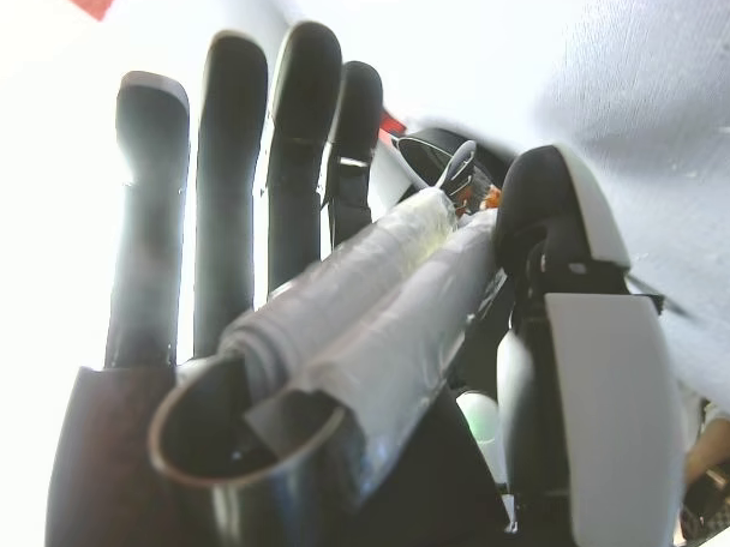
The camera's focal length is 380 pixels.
point 411,124 behind point 635,276 (depth):
6.4 cm
Distance (point 633,47, point 436,150):
24.3 cm
point 633,47 distance from viewpoint:
13.3 cm
measured depth of point 700,130:
14.4 cm
camera-to-point 436,150 distance:
37.2 cm
